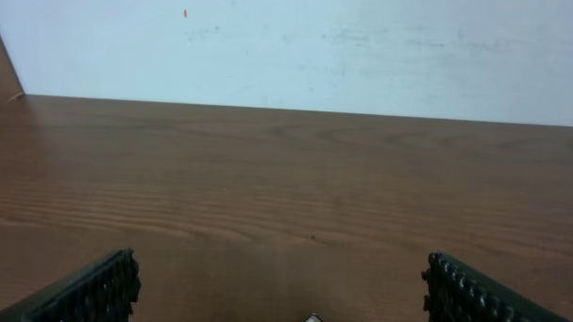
Point 188,262 is at a depth of 28.9 cm.
Along the camera's viewing axis, the white wall seen at 362,47 is 54.4 cm out.
Of point 480,313 and point 445,19, the shallower in depth is point 480,313.
The distance between the lens and point 552,269 is 30.1 cm.
Comparing how far point 456,148 and point 270,195 are from the camera, the nearer is point 270,195.
From the white wall seen at 362,47 to point 445,19 it is 14.2 cm.
The camera is separated from point 41,144 by 45.6 cm.
Measured in 3D, the distance from point 456,148 to point 41,144 is 65.1 cm.
